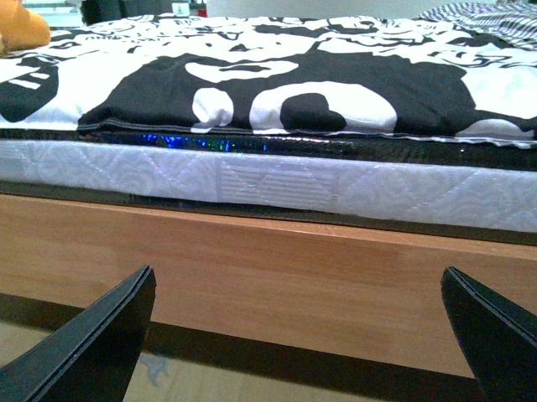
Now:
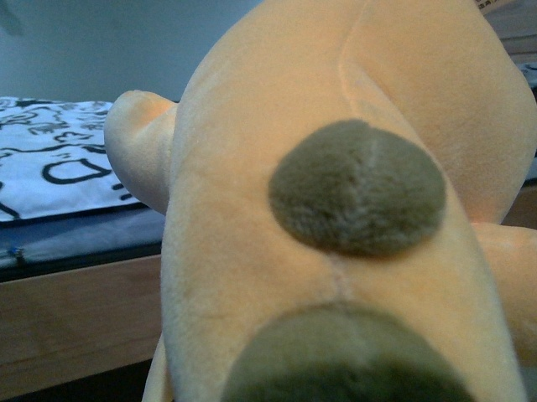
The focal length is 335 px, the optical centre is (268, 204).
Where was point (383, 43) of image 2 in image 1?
out of view
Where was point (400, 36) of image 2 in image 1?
out of view
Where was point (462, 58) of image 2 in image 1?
out of view
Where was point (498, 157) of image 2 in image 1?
out of view
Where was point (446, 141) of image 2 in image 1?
out of view
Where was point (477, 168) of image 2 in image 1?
out of view
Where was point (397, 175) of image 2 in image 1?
out of view
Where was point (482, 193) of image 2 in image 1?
out of view
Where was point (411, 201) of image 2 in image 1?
out of view
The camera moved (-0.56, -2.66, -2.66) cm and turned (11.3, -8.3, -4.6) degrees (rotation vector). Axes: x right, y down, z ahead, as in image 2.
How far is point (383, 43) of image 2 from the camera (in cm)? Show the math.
Same point in image 1: out of view, so can't triangulate
Estimated depth ≈ 8.5 cm
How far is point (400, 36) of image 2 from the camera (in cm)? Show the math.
Same point in image 1: out of view, so can't triangulate
Estimated depth ≈ 8.6 cm
